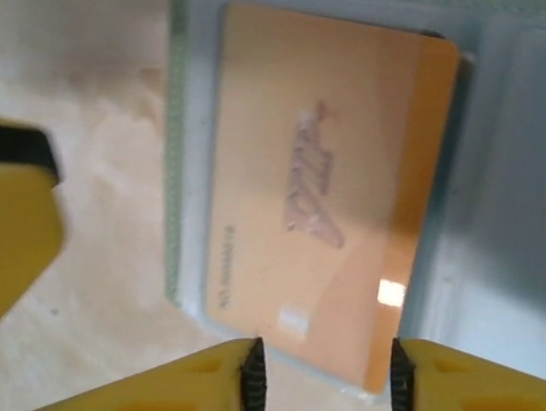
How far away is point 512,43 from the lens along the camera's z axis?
95mm

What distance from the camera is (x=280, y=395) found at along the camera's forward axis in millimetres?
166

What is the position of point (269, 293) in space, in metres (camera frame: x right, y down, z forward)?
(-0.001, 0.022, 0.138)

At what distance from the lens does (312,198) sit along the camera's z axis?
12.2cm

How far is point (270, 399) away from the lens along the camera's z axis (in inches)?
6.65

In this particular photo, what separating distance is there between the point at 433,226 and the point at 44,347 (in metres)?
0.196

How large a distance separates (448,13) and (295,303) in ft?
0.254

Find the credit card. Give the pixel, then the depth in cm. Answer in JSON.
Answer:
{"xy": [319, 188], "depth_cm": 12.0}

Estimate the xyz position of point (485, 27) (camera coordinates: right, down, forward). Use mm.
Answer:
(41, -35, 96)

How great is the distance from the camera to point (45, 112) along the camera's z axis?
194mm

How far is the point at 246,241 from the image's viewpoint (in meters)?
0.137

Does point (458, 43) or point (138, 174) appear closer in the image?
point (458, 43)

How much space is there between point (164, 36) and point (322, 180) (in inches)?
2.69

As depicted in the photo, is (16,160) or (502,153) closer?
(502,153)

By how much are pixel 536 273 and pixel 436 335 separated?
0.028 metres

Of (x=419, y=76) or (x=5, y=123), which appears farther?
(x=5, y=123)

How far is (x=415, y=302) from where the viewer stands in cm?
12.2

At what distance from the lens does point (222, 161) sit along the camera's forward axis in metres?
0.136
